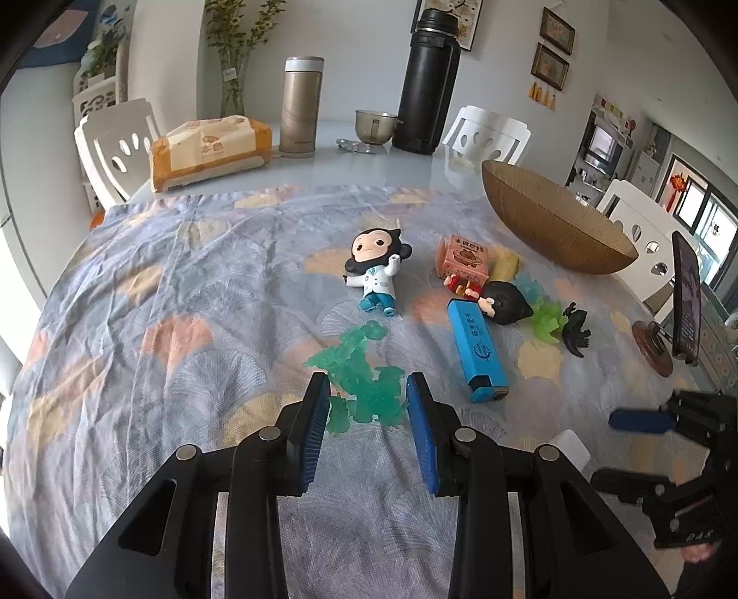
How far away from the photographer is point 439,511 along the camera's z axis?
107mm

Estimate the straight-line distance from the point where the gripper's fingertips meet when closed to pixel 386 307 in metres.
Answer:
0.07

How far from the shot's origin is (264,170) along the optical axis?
0.38m

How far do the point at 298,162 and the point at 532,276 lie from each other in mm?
394

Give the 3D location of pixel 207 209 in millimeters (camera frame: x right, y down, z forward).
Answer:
(-178, -111, 270)

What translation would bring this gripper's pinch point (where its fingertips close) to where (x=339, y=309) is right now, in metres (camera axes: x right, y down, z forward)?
(-0.018, -0.033, 0.064)

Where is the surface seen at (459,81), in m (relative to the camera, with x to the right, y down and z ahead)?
(0.381, -0.915, 0.828)

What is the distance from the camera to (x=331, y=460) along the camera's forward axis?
121 mm

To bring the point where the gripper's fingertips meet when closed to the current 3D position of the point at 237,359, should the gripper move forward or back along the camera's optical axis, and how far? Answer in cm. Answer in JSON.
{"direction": "forward", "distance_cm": 2.2}

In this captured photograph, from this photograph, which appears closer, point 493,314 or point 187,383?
point 187,383

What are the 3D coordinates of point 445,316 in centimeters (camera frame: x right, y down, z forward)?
(5.9, 0.6, 20.5)

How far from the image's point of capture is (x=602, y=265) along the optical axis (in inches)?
9.44

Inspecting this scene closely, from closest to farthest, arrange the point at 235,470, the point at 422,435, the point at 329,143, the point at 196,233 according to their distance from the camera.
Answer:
the point at 235,470, the point at 422,435, the point at 196,233, the point at 329,143

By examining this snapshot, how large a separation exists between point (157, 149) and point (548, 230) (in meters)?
0.51

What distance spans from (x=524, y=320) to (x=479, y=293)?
5.5 centimetres

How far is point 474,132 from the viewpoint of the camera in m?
0.79

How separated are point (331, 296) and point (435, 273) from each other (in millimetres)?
97

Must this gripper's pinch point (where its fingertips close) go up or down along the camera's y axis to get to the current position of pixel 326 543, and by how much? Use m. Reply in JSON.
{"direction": "down", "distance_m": 0.067}

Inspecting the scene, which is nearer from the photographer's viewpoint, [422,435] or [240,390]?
[422,435]

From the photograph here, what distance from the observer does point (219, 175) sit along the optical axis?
0.35 m

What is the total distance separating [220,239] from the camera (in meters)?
0.23

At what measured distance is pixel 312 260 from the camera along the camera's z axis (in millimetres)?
230

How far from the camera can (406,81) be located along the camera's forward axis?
50.0 cm

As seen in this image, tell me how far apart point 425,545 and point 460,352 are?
121 mm

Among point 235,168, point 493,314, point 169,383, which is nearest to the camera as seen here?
point 169,383

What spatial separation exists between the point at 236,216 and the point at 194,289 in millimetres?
115

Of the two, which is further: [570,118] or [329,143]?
[570,118]
